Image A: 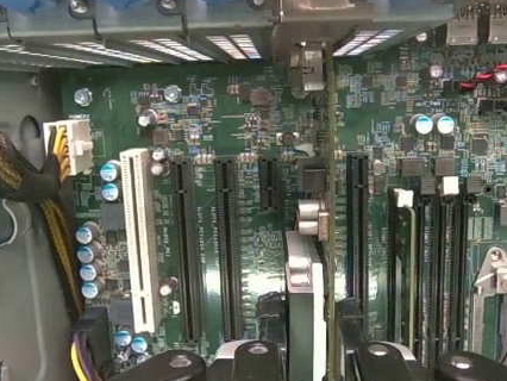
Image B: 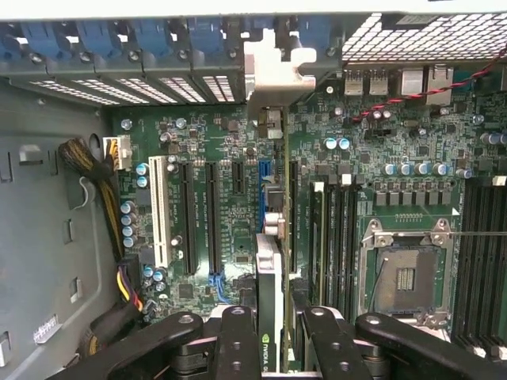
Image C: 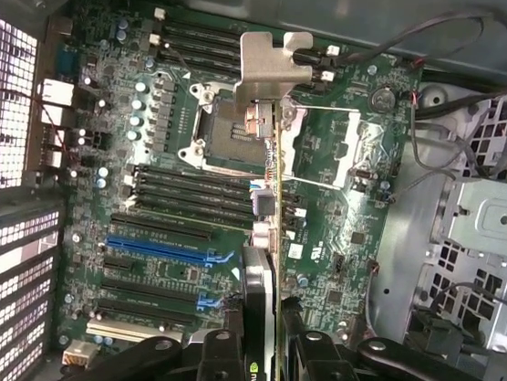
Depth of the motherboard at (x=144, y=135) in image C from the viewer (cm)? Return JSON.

{"answer_cm": 31.1}

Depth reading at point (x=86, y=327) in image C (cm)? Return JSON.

{"answer_cm": 32.7}

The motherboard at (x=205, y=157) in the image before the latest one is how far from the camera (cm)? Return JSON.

{"answer_cm": 24.2}

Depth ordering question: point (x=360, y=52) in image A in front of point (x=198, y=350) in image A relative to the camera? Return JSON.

{"answer": true}

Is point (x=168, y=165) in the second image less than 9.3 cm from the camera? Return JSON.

{"answer": false}

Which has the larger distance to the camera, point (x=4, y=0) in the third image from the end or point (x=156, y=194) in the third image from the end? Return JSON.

{"answer": "point (x=156, y=194) in the third image from the end"}

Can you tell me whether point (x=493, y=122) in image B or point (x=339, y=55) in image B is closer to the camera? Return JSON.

{"answer": "point (x=339, y=55) in image B"}

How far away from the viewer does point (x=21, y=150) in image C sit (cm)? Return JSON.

{"answer_cm": 26.8}

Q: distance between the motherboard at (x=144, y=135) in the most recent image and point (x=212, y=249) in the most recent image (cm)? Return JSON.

{"answer_cm": 11.7}

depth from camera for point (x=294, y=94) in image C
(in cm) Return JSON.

{"answer_cm": 31.3}

